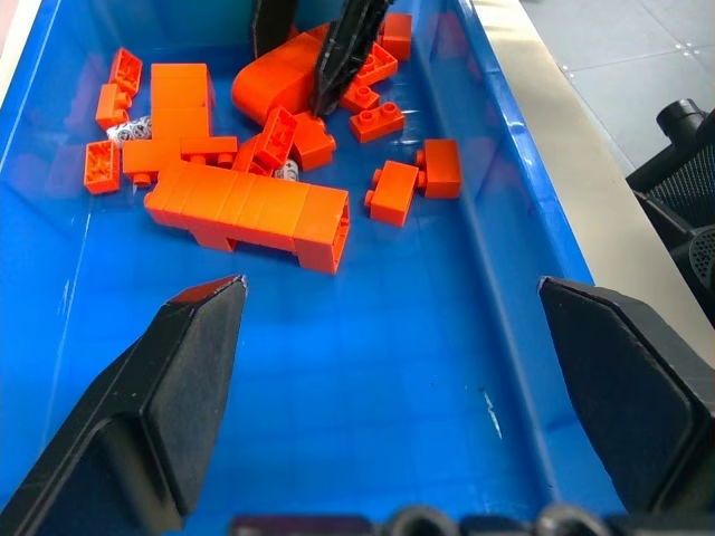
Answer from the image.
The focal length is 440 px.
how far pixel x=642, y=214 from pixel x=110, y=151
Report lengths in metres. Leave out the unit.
0.291
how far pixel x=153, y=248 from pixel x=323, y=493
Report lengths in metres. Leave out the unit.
0.140
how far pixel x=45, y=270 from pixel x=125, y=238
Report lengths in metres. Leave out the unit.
0.039
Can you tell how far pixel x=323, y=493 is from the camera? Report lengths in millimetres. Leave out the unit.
167
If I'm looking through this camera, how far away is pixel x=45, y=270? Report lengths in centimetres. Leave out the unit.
19.3
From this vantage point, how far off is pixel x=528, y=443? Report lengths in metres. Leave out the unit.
0.173
